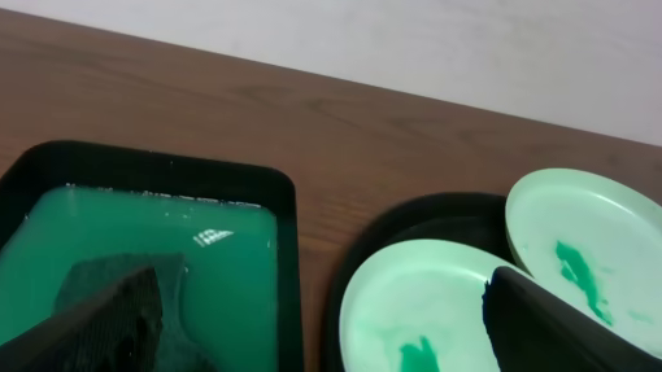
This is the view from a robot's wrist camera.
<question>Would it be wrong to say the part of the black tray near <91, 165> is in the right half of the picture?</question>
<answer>yes</answer>
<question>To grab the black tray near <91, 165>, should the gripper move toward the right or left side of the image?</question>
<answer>left</answer>
